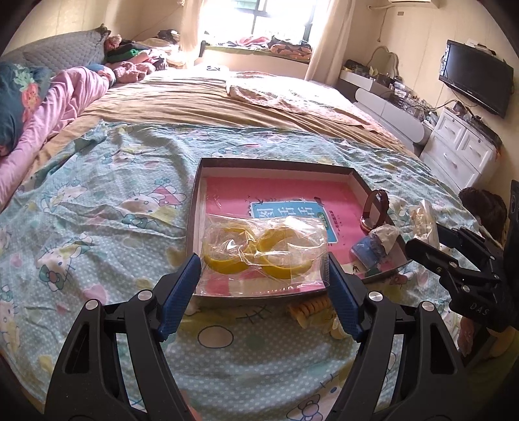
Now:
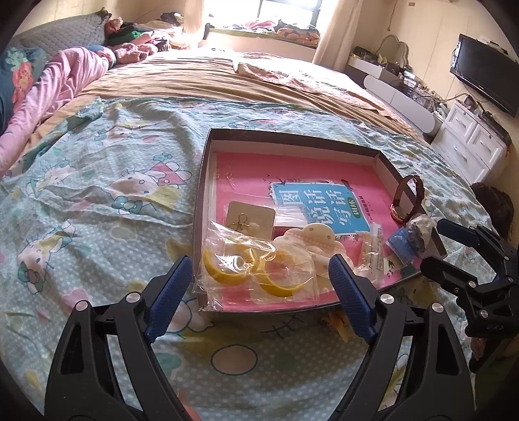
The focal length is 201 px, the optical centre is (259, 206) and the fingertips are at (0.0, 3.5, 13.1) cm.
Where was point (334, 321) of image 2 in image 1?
[294, 312]
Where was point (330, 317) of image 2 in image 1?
[291, 309]
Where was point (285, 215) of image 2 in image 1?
[260, 228]
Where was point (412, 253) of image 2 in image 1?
[373, 258]
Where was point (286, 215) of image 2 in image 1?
[261, 228]
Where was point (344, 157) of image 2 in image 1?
[319, 176]
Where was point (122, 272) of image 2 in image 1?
[132, 272]
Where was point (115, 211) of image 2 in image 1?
[126, 226]
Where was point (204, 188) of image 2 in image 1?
[195, 208]
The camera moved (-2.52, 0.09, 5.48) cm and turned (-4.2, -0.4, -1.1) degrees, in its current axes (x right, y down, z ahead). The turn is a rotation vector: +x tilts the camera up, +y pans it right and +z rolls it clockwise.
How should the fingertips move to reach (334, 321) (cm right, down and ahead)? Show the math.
Same point in image 1: (294, 312)
Lens distortion: too large to triangulate
Depth by eye ≈ 13.7 cm
Right of the camera ≈ 6.2 cm
Down from the camera ≈ 9.4 cm
From the fingertips = (right, down, depth) - fingertips = (6.2, 9.4, 13.7) - (0.0, 3.5, 13.1) = (6.2, 5.9, 0.6) cm
Between the fingers? no
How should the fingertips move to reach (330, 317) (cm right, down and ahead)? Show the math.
Same point in image 1: (291, 309)
Lens distortion: too large to triangulate
Depth by eye ≈ 14.1 cm
Right of the camera ≈ 5.9 cm
Down from the camera ≈ 9.3 cm
From the fingertips = (right, down, depth) - fingertips = (5.9, 9.3, 14.1) - (0.0, 3.5, 13.1) = (5.9, 5.8, 1.0) cm
Between the fingers? no
